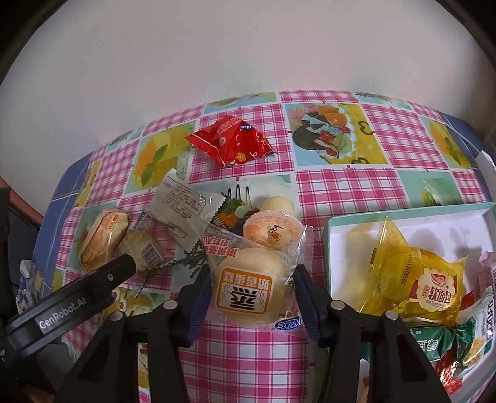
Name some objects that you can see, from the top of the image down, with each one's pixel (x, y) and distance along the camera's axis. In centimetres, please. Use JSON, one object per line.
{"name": "red snack packet", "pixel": [231, 140], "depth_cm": 17.0}
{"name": "white snack packet", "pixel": [174, 201], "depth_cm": 18.6}

